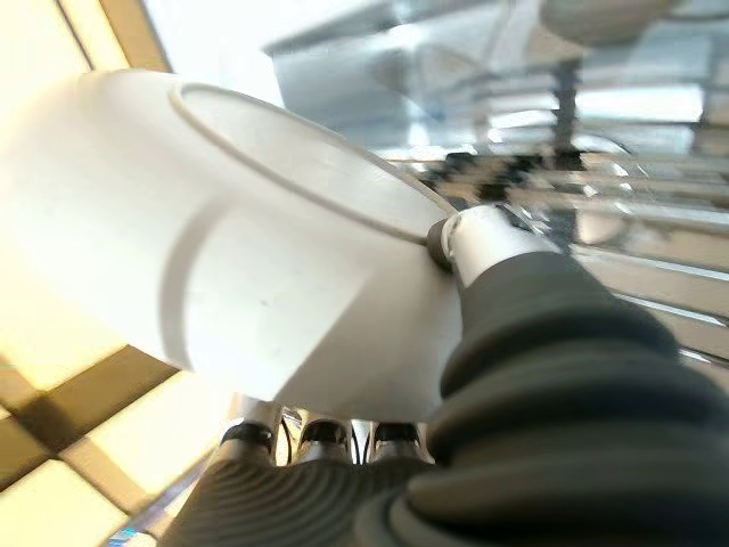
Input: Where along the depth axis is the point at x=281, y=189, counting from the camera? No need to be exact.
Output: Approx. 9 cm
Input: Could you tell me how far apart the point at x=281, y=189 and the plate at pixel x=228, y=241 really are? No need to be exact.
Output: Approx. 2 cm
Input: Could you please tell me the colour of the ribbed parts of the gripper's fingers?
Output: Black or dark grey
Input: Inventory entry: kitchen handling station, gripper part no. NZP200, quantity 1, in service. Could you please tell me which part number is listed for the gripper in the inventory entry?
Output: NZP200
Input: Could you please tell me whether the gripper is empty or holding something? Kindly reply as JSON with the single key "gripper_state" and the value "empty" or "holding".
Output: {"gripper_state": "holding"}
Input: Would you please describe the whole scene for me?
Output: A gripper with dark ribbed fingers is grasping a pale, smooth, rounded dish that fills much of the view. Behind it is a blurred area of shiny metal bars that looks like a rack, and a brightly lit yellow and brown tiled surface is on the left.
